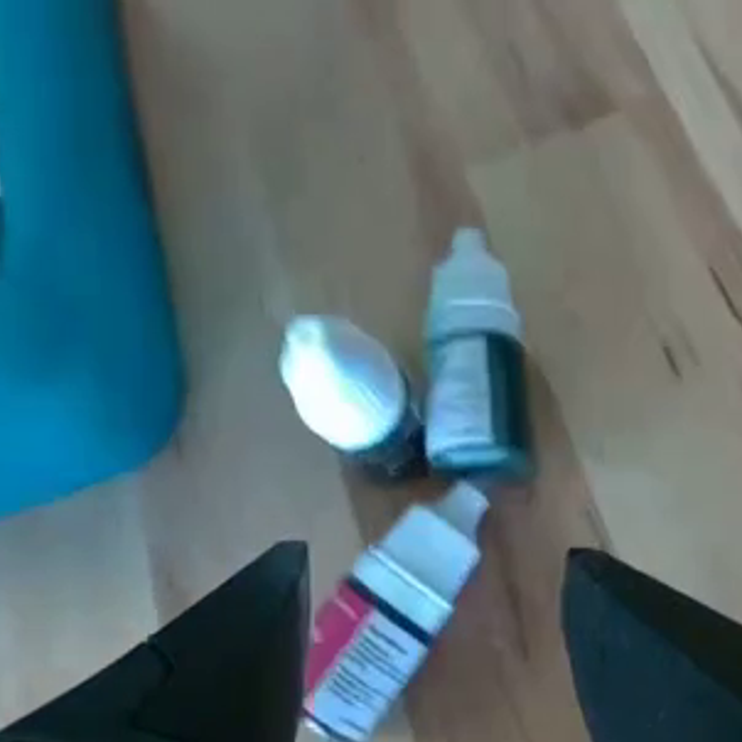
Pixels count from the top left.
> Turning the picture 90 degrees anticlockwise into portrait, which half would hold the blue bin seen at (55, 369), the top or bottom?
bottom
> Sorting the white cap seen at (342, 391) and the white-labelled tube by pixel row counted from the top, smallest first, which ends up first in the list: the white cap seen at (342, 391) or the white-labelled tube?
the white cap
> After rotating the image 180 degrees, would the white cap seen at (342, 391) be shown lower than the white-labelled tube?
yes
